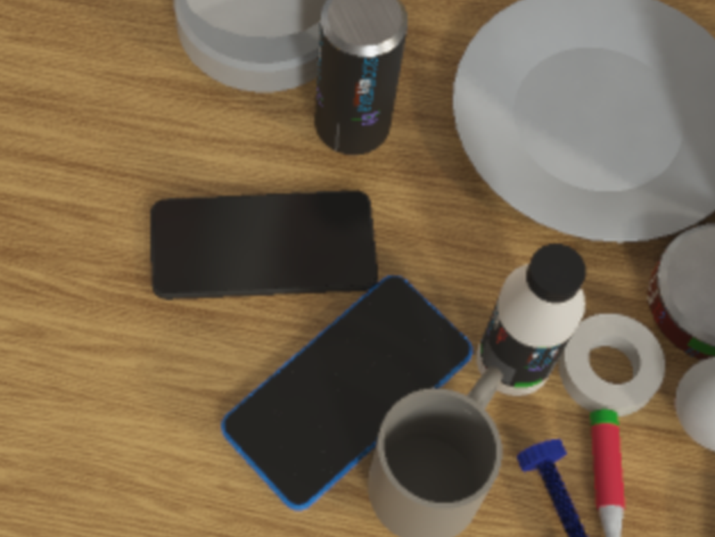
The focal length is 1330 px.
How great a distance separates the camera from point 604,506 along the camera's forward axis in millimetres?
819

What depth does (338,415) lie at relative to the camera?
0.836 meters

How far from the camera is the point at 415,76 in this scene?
94.8cm

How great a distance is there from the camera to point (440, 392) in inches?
30.03

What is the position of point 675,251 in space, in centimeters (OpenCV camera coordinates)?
(19.8, -1.2, 86.6)

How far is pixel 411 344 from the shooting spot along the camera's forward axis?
2.814 feet

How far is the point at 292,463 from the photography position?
0.822 meters

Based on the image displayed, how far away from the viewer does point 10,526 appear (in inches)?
31.61

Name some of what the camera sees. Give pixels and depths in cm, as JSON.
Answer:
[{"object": "marker", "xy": [609, 476], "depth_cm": 82.4}]

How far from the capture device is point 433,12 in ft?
3.185
